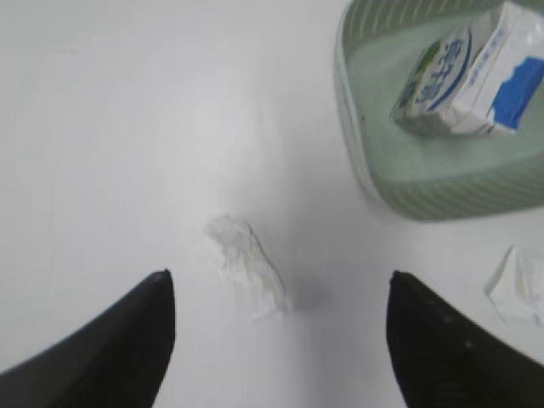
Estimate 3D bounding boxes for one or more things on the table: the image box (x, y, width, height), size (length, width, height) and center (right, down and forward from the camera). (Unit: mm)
crumpled white tissue: [203, 216, 87, 103]; [90, 35, 30]; [-19, 50, 324] mm

